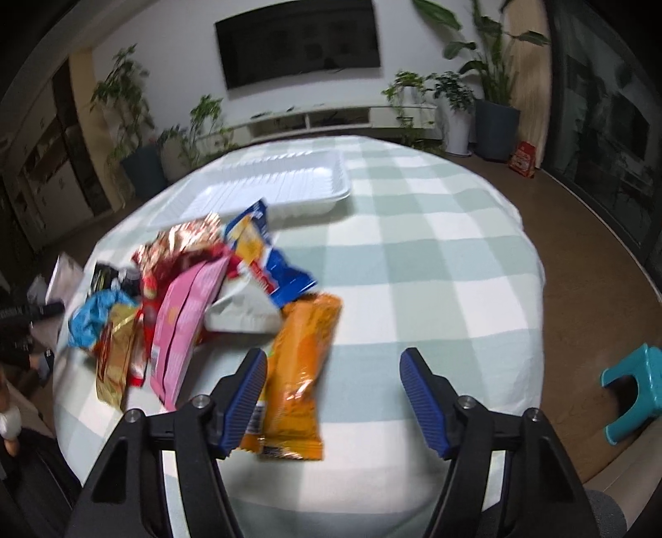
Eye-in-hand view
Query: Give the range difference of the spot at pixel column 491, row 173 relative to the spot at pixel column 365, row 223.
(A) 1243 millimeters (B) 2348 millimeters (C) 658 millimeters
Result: (A)
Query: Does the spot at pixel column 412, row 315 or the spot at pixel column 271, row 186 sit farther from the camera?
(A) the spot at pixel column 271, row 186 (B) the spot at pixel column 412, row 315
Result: (A)
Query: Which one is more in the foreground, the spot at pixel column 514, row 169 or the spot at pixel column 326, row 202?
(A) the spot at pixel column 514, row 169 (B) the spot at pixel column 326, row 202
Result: (B)
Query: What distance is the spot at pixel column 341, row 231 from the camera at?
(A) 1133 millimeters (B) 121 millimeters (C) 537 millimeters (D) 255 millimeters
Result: (D)
